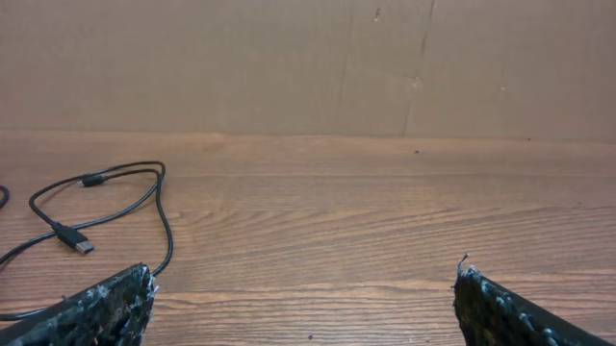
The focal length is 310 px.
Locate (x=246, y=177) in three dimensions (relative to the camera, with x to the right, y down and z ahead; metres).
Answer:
(-0.093, 0.005, 0.470)

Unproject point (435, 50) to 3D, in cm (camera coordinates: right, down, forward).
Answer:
(23.8, -23.3, 58.6)

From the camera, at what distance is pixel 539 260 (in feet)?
1.183

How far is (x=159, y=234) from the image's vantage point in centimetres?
35.0

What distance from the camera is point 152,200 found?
40.5cm

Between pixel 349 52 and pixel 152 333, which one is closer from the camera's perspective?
pixel 152 333

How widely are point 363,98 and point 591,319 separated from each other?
457 millimetres

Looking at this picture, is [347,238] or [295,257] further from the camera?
[347,238]

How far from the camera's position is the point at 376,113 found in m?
0.631

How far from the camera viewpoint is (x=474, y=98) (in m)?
0.640

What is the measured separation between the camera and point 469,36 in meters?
0.580

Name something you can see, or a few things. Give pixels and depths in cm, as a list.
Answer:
- brown cardboard wall (386,58): 58.1 cm

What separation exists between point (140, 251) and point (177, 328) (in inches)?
4.28

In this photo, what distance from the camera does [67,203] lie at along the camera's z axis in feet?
1.266

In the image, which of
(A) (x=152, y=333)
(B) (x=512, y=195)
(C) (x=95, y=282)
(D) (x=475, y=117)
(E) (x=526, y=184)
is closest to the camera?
(A) (x=152, y=333)

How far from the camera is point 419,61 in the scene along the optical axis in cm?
59.2

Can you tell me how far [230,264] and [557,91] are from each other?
74.4 centimetres

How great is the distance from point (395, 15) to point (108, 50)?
495mm
